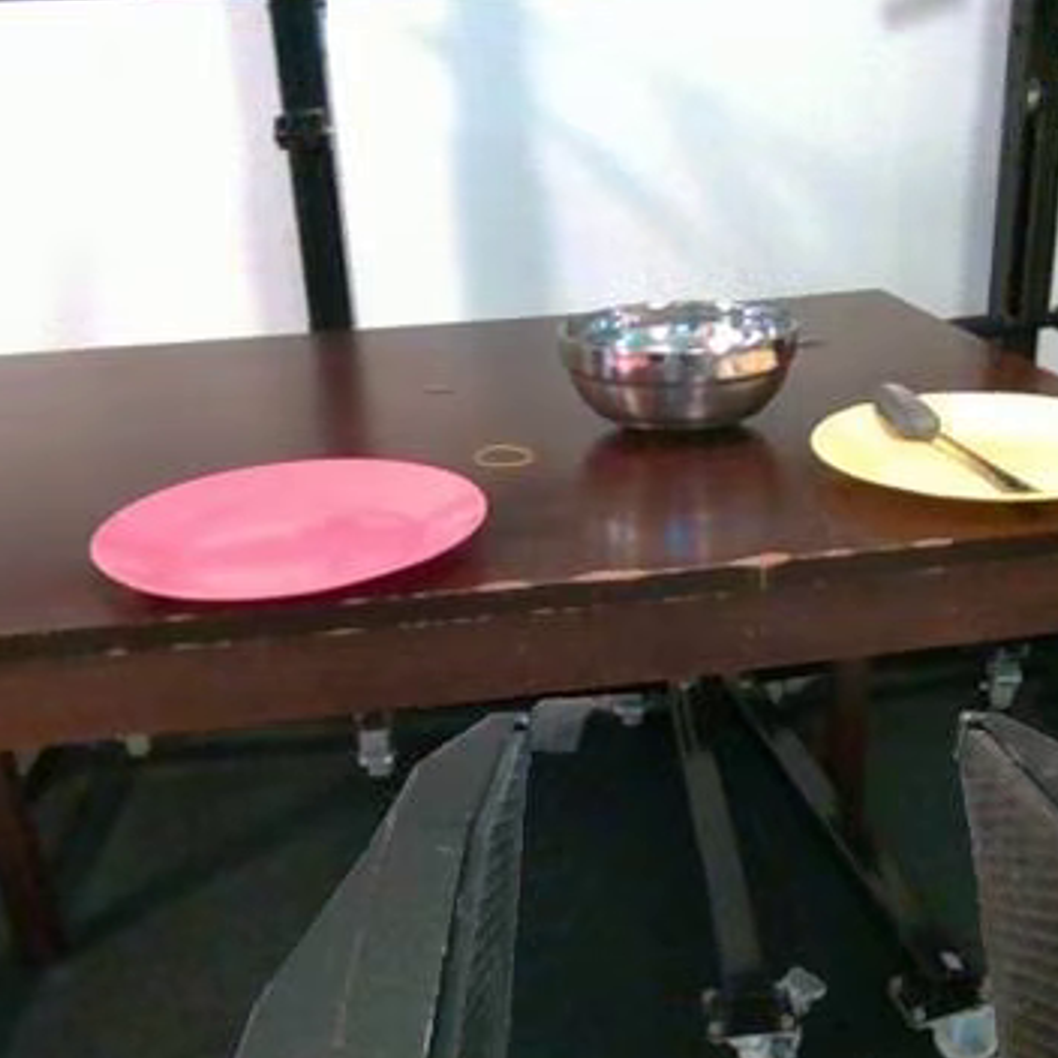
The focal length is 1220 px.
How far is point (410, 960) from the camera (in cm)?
7.5
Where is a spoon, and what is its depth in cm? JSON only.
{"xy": [906, 413], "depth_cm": 75.1}
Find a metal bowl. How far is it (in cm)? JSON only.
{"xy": [680, 365], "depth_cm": 75.4}
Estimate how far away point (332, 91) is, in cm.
147.7
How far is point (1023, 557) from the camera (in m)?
0.627
